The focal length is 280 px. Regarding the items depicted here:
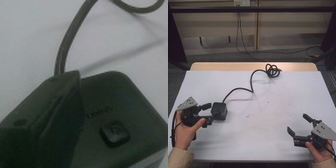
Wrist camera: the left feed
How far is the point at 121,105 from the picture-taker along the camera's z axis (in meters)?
0.15

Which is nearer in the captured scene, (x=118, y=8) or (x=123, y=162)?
(x=123, y=162)

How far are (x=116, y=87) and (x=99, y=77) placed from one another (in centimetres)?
1.2

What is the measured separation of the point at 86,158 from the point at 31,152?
2.61 inches

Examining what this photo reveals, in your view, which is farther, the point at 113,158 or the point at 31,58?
the point at 31,58

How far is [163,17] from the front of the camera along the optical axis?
32.9 cm

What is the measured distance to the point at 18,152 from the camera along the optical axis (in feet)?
0.21

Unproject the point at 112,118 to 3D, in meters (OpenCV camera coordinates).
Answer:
(0.014, 0.017, 0.141)

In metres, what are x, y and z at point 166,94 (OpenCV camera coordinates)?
(0.072, 0.009, 0.237)

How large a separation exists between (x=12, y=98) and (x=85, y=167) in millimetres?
115

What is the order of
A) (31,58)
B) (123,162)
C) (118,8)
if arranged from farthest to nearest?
1. (118,8)
2. (31,58)
3. (123,162)

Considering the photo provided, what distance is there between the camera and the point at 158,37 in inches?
11.66

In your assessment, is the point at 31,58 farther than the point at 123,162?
Yes

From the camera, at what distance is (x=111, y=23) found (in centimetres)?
30.6

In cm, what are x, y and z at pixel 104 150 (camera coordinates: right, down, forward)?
(1.0, 3.0, 12.8)

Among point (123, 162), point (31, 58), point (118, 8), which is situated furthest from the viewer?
point (118, 8)

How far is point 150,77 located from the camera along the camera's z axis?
251 mm

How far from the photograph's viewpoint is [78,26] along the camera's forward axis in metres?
0.22

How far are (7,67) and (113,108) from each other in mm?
126

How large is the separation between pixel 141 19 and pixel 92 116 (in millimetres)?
210

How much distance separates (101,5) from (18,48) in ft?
0.39

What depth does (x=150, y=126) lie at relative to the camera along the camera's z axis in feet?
0.46

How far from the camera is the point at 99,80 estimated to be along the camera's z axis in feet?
0.52
